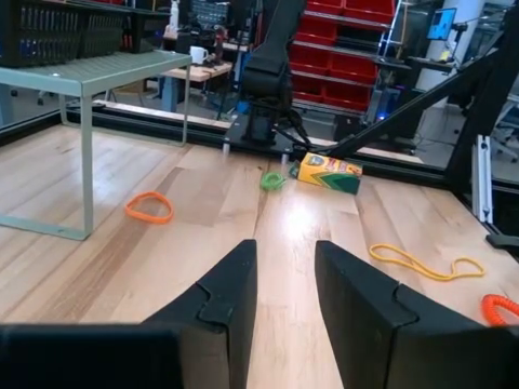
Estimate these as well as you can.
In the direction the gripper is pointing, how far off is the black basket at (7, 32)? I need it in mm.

Around 193 mm.

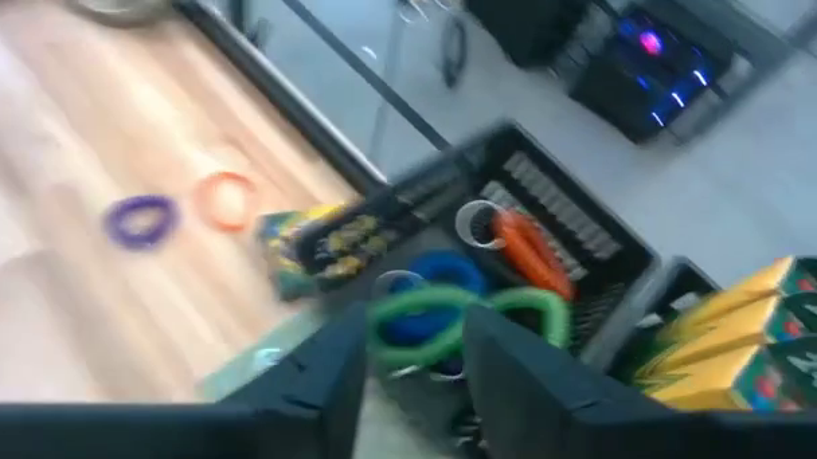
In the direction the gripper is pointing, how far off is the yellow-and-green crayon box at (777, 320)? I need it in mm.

Around 37 mm.

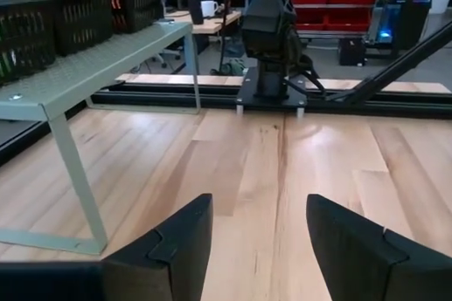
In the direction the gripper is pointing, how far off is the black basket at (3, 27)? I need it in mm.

Around 127 mm.

